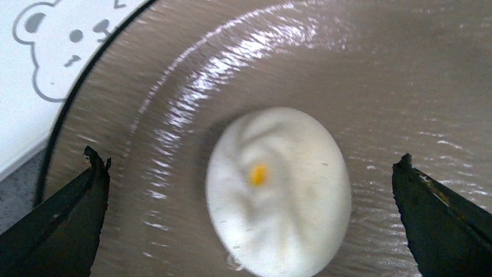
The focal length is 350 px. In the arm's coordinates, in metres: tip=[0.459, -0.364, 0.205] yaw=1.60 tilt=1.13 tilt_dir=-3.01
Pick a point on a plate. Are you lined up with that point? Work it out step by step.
Plate: pixel (364, 35)
Spot straight below the gripper: (251, 193)
Gap right in the image ≈ 0.053 m
Gap up in the image ≈ 0.072 m
Image right, in the arm's axes = (cos(yaw), sin(yaw)) = (cos(1.60), sin(1.60)) = (-0.029, 1.000)
Image up, in the arm's axes = (-sin(yaw), cos(yaw)) = (-1.000, -0.029)
Move = gap right * image right + gap up * image up = 0.053 * (-0.029, 1.000) + 0.072 * (-1.000, -0.029) = (-0.074, 0.051) m
New position = tip + move = (0.459, -0.364) + (-0.074, 0.051) = (0.385, -0.313) m
Distance to move = sqrt((-0.074)^2 + 0.051^2) = 0.090 m
Lined up (within 0.02 m)? 0.090 >= 0.02, so no
